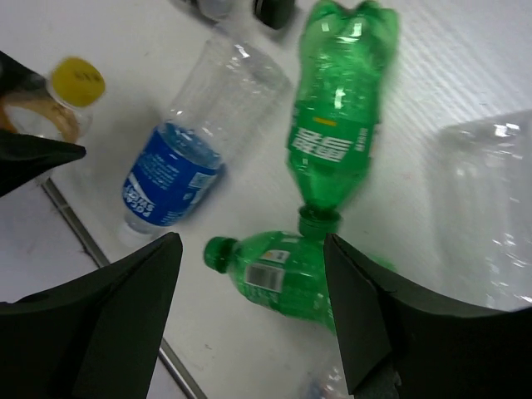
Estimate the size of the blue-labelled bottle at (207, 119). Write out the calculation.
Physical size ≈ 21.1 cm
Edge pixels: (122, 241), (257, 50)
Size in the image = sqrt((257 - 122)^2 + (241 - 50)^2) = 234 px
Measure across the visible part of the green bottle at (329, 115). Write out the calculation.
Physical size ≈ 5.5 cm
Edge pixels: (294, 108), (377, 126)
Size in the image = sqrt((377 - 294)^2 + (126 - 108)^2) = 85 px
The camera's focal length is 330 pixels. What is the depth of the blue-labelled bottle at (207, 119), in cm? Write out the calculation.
Distance = focal length * physical size / size in the image = 330 * 21.1 / 234 = 29.8 cm
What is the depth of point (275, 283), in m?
0.230
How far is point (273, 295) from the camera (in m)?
0.231
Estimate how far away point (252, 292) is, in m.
0.242
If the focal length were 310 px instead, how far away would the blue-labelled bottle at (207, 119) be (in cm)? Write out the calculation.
Distance = focal length * physical size / size in the image = 310 * 21.1 / 234 = 28.0 cm
